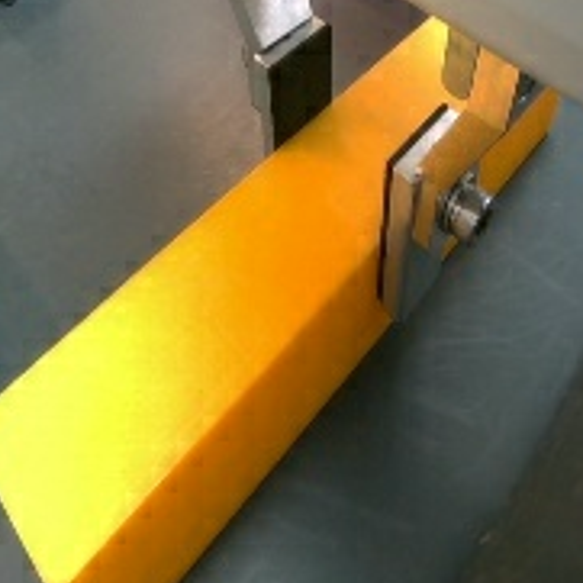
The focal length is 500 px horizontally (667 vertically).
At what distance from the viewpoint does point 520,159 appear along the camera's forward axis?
0.605 feet

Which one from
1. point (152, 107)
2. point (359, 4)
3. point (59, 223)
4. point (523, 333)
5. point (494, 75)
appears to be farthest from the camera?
point (359, 4)

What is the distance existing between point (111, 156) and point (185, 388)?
116mm

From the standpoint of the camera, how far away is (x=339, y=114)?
0.476 feet

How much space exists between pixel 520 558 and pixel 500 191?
4.29 inches

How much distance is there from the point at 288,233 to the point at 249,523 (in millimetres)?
57

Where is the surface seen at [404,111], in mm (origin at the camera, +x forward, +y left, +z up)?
(143, -32, 38)

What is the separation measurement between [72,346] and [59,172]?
0.333 feet

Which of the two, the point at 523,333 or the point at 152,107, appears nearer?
the point at 523,333

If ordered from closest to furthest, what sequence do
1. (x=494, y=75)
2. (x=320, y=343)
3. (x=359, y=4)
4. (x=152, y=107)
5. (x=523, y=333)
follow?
(x=494, y=75), (x=320, y=343), (x=523, y=333), (x=152, y=107), (x=359, y=4)

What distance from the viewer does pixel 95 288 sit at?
16.8cm

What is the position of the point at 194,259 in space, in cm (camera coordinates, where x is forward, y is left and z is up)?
(12.1, 2.3, 0.6)

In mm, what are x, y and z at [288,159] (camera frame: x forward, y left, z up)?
(136, 1, 26)

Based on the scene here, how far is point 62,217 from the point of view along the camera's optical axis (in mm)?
183

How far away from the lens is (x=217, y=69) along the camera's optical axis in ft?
0.725

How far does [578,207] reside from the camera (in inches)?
6.97

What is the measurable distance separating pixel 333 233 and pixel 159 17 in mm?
160

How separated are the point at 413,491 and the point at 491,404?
0.105 feet

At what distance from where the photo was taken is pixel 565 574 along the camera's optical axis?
0.311 feet

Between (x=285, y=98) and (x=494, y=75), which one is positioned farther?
(x=285, y=98)

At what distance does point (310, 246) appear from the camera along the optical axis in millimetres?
122

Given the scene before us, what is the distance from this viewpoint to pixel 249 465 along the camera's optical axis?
0.398 ft
